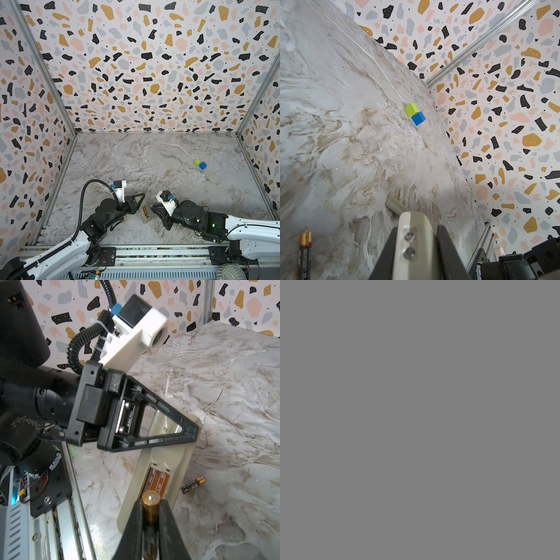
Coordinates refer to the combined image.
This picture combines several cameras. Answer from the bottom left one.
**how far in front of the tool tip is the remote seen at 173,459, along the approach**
2.2 in

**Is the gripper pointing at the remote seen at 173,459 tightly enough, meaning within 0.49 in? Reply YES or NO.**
NO

